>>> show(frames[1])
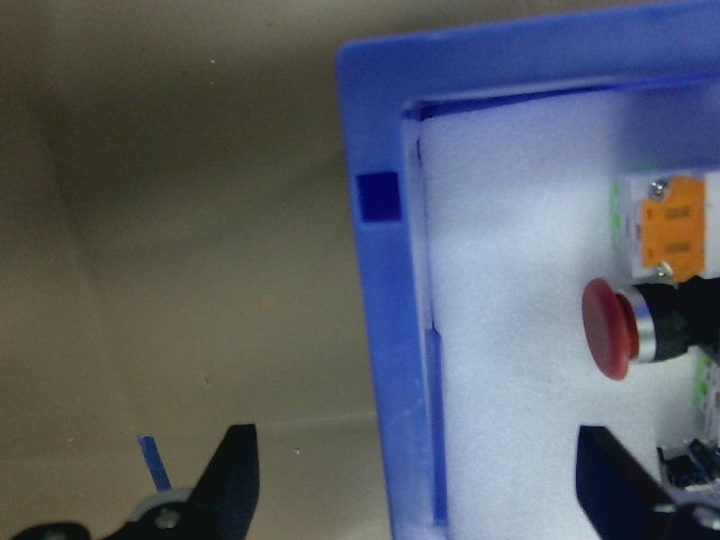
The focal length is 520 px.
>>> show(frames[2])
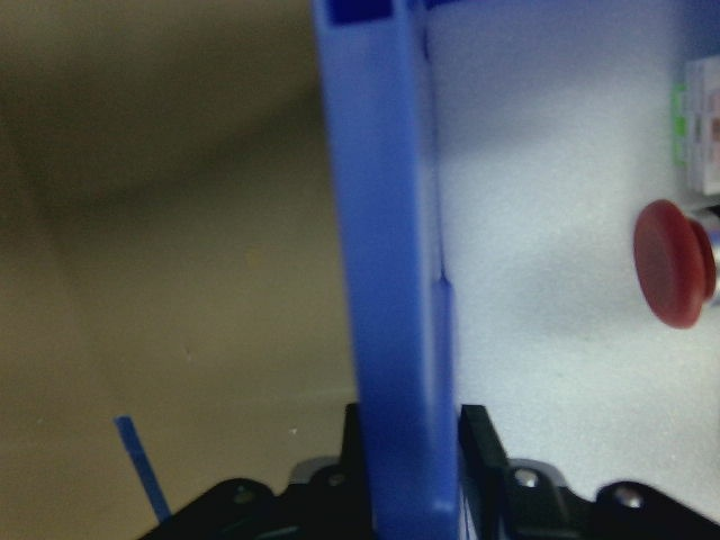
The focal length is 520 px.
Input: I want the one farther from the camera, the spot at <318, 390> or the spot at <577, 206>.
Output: the spot at <318, 390>
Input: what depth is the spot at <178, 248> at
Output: about 23.6 cm
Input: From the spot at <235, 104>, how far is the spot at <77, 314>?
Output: about 13.2 cm
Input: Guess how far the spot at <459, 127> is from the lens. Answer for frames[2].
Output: about 20.4 cm
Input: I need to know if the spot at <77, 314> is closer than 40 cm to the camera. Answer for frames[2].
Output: yes
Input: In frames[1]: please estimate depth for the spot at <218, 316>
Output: about 26.1 cm
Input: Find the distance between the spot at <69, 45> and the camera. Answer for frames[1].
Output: about 23.8 cm
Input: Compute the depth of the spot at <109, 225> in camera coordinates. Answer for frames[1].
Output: about 25.6 cm
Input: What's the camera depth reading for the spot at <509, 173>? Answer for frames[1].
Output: about 22.3 cm
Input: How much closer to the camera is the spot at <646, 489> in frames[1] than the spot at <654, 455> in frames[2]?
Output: 12.9 cm
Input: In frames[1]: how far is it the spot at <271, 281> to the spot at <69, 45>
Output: about 14.2 cm
